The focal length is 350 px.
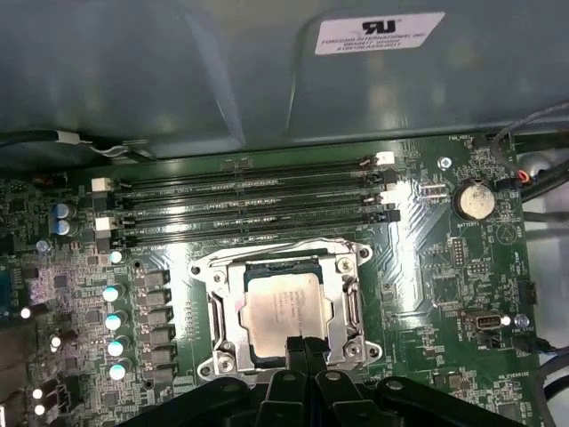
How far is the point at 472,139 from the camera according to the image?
0.666 feet

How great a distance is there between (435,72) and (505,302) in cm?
15.0

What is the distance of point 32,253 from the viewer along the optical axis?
0.632ft

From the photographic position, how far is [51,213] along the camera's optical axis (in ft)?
0.636

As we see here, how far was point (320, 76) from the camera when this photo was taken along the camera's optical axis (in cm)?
11.3

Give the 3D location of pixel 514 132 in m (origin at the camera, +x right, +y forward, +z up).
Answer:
(0.139, 0.209, 0.051)

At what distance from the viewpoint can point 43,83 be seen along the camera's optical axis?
106 mm

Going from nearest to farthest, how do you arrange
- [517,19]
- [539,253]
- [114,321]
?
1. [517,19]
2. [114,321]
3. [539,253]

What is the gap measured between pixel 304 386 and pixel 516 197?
17.3 cm

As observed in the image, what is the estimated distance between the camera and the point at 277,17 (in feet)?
0.262

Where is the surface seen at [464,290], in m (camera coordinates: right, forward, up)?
(0.104, 0.201, -0.042)

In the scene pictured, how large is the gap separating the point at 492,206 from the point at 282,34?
0.166 metres

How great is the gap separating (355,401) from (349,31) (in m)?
0.098

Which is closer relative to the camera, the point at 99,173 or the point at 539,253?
the point at 99,173

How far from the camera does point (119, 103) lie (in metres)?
0.127

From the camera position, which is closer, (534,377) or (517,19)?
(517,19)

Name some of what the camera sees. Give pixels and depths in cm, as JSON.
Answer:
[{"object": "round coin battery", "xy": [471, 200], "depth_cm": 19.6}, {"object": "green motherboard", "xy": [462, 294], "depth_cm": 20.1}]

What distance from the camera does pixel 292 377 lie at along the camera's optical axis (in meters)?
0.114
